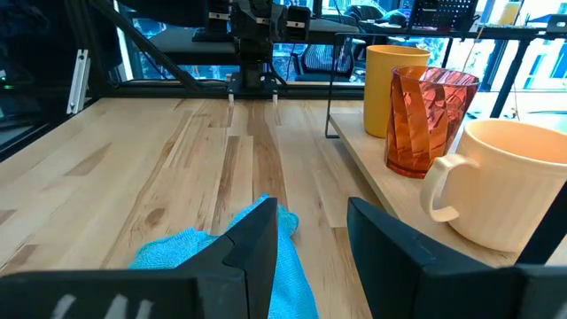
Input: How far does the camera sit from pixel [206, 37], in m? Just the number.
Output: 1.156
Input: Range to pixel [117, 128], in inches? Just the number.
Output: 21.3
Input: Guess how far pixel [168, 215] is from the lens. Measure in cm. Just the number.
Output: 33.2
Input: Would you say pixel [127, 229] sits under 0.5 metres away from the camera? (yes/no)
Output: yes
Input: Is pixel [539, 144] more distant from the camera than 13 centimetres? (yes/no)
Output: yes
